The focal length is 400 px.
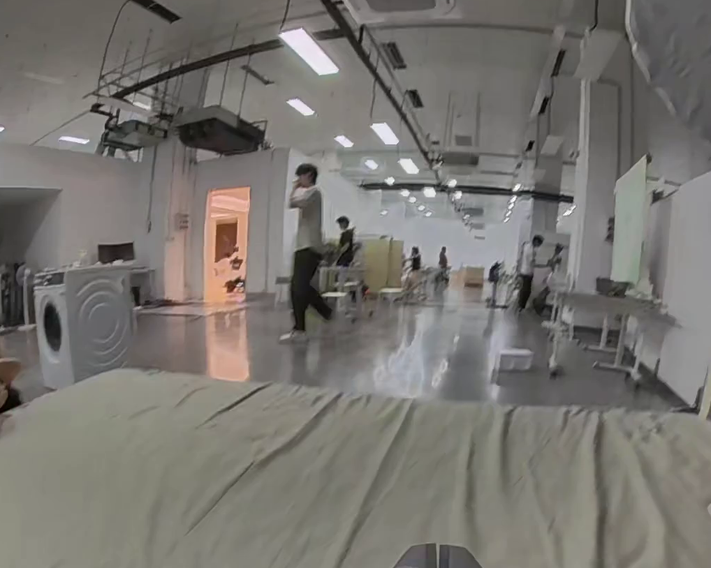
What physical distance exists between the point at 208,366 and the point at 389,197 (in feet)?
17.220

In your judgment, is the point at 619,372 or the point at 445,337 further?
the point at 445,337

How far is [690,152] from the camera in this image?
4768 mm

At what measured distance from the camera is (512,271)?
6832 millimetres

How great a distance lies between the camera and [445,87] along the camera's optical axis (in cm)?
708.4

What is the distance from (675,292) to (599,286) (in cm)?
79.5

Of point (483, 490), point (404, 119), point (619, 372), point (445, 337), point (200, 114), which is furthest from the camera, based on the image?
point (404, 119)

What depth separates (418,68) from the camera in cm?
682.0

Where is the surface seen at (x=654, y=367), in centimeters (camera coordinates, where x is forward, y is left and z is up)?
(275.9, -262.9, -62.2)

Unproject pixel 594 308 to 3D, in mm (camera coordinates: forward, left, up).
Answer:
(2909, -1981, -126)

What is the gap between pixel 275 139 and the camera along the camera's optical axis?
780.8cm

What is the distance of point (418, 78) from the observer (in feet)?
23.162

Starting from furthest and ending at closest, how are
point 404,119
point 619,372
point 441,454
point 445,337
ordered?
point 404,119, point 445,337, point 619,372, point 441,454

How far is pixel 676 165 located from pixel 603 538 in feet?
22.651

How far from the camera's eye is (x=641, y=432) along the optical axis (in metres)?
0.702

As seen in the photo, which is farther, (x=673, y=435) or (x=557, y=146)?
(x=557, y=146)

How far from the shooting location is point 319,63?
471.7 cm

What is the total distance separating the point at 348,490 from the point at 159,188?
7.987 metres

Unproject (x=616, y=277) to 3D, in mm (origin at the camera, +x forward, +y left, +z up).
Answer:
(3658, -2760, 199)

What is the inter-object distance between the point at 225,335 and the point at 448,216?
4568 millimetres

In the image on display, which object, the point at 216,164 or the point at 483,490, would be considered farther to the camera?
the point at 216,164

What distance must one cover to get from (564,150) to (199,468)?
7642 millimetres

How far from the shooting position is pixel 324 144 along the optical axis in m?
8.019
